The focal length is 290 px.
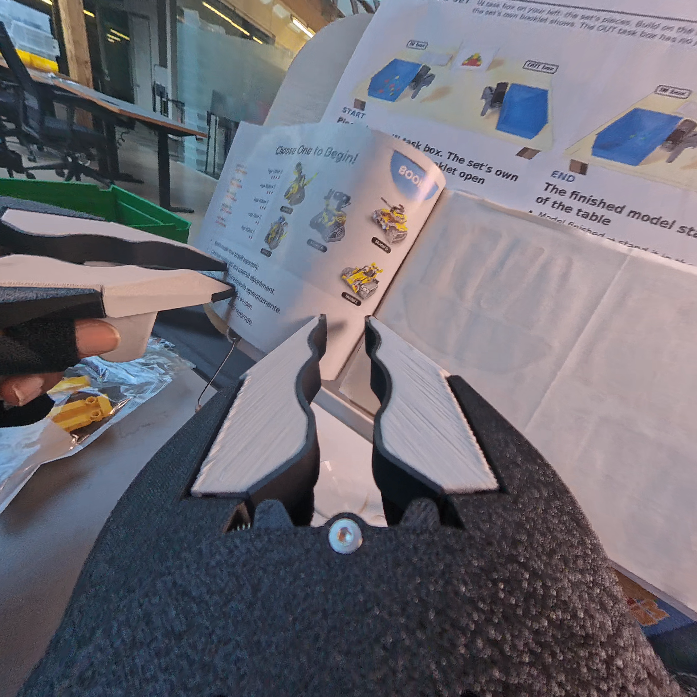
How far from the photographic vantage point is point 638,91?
0.139m

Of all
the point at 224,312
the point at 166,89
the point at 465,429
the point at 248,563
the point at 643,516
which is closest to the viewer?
the point at 248,563

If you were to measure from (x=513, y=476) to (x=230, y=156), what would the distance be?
0.264 meters

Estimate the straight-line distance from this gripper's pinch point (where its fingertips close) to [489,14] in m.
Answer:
0.192

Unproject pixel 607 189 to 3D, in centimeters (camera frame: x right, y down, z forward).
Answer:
(12.4, -7.6, 14.0)

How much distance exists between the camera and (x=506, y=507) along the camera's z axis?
60mm

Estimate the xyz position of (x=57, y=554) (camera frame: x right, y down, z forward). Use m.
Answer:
(-0.202, 0.143, 0.203)

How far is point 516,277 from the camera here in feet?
0.483

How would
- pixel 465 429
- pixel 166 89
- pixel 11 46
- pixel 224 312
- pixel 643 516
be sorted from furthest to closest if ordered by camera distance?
pixel 166 89, pixel 11 46, pixel 224 312, pixel 643 516, pixel 465 429

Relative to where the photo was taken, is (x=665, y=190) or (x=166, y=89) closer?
(x=665, y=190)

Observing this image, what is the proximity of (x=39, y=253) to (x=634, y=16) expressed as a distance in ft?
1.040

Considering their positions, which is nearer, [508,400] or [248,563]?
[248,563]

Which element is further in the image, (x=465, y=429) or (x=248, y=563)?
(x=465, y=429)

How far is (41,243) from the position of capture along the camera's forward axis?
14.3 cm

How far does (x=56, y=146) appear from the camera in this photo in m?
2.445

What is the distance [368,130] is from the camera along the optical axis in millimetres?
156

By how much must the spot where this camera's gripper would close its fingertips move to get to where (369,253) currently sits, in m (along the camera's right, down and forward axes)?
(0.011, -0.038, 0.009)

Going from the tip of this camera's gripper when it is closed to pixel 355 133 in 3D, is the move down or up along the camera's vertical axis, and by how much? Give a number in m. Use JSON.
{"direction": "up", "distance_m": 0.102}

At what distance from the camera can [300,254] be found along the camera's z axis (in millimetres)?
168

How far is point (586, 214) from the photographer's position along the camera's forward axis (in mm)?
142

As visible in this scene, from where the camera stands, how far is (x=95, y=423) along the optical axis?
10.58 inches

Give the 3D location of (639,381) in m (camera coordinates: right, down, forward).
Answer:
(0.127, 0.015, 0.128)

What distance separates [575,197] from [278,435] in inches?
6.93

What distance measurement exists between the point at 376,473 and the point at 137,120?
3382mm

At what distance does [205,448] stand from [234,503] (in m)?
0.018

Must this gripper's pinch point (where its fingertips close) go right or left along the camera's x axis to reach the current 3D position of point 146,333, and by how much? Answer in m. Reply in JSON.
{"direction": "left", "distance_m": 0.114}

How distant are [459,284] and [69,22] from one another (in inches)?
238.02
